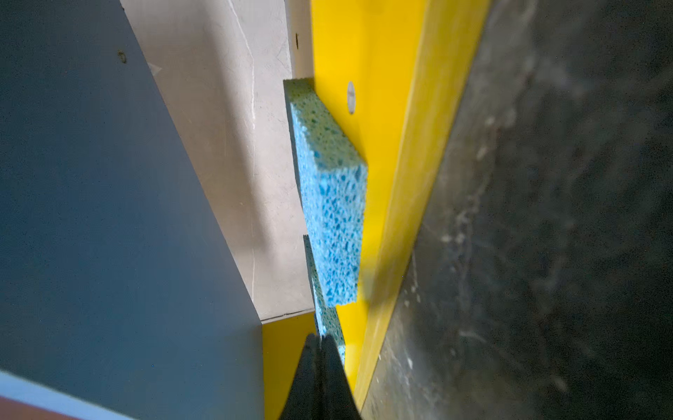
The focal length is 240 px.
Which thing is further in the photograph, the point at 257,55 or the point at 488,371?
the point at 257,55

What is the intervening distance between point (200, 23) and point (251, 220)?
1.131ft

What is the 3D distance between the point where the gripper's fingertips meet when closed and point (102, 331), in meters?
0.102

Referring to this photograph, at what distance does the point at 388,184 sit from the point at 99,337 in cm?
14.1

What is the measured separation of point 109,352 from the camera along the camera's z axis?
0.112 metres

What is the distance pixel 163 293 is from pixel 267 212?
0.384 meters

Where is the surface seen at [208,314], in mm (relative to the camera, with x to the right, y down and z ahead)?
(-109, 94, 228)

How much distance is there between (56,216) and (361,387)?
208 millimetres

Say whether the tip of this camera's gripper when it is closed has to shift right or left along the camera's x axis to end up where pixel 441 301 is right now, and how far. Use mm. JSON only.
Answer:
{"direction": "right", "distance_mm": 36}

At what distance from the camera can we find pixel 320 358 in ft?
0.257

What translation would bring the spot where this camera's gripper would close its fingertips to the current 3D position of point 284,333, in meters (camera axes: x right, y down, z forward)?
(-0.072, 0.176, 0.372)

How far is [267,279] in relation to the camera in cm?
68.7

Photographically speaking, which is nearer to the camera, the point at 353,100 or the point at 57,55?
the point at 353,100

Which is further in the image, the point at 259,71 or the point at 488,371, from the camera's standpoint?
the point at 259,71

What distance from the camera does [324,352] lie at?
0.081 meters

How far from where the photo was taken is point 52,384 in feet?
0.278

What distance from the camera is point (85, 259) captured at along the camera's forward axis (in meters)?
0.107

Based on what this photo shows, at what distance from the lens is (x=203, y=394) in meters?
0.195

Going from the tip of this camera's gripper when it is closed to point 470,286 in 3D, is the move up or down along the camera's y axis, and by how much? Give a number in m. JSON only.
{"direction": "up", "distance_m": 0.034}

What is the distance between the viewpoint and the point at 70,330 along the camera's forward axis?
0.312 feet

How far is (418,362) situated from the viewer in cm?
9.0

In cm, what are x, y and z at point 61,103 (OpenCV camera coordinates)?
(-11.9, -4.6, 10.8)

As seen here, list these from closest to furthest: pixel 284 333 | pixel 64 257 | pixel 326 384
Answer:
pixel 326 384, pixel 64 257, pixel 284 333

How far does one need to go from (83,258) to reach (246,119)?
35.3cm

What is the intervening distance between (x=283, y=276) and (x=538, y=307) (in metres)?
0.692

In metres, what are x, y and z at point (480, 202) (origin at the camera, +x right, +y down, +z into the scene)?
(0.033, -0.002, 0.049)

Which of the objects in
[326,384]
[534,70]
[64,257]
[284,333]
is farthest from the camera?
[284,333]
